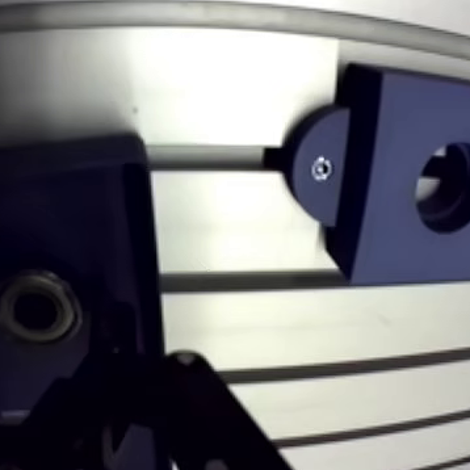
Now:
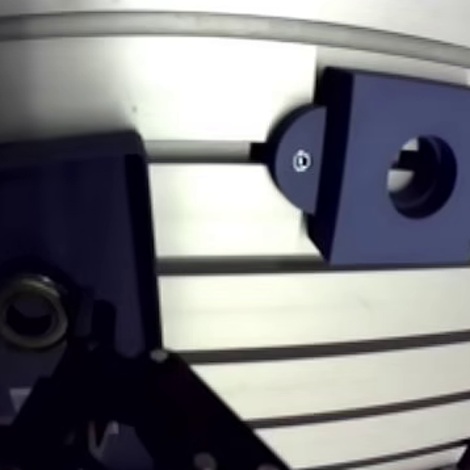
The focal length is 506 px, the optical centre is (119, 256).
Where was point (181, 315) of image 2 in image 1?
[187, 335]
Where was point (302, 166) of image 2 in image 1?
[323, 174]
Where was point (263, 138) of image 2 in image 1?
[278, 143]
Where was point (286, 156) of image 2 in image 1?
[305, 164]
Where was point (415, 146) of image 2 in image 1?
[443, 152]
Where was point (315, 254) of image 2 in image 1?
[334, 269]
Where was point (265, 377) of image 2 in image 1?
[276, 398]
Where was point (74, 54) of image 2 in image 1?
[66, 49]
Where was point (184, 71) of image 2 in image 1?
[191, 67]
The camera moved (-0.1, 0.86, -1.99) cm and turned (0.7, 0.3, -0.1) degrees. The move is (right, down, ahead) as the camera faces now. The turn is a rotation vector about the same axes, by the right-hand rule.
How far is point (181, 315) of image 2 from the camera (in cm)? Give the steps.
Same point in image 1: (187, 335)
Lens distortion: small
Corrected for the turn = (187, 335) rotated by (-0.7, -0.3, 0.1) degrees = (184, 341)
Shift in y = 341 - 315 = 26 px
Pixels from centre = 341 - 256 = 85 px
Depth = (focal length · move down - pixels from centre · move ahead) / shift = (506 · 0.86 - 85 · (-1.99)) / 26 = (435.16 - (-169.15)) / 26 = 604.31 / 26 = 23.2 cm
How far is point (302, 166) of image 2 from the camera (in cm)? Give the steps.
Same point in image 1: (323, 174)
Lens distortion: too large to triangulate
Depth ≈ 18.4 cm
